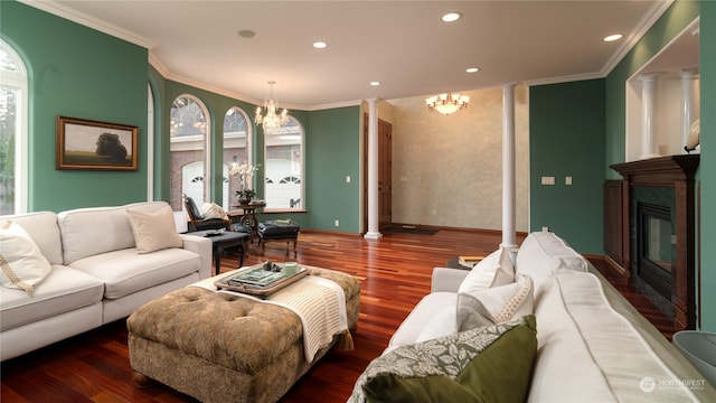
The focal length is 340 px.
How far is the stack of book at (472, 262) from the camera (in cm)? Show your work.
Edges: (458, 259), (482, 259)
Actual size ~ 19.0 cm
Size in the image = 482 - 458 = 24 px
Distance from the camera = focal length * actual size / size in the image = 340 * 19.0 / 24 = 269.2 cm
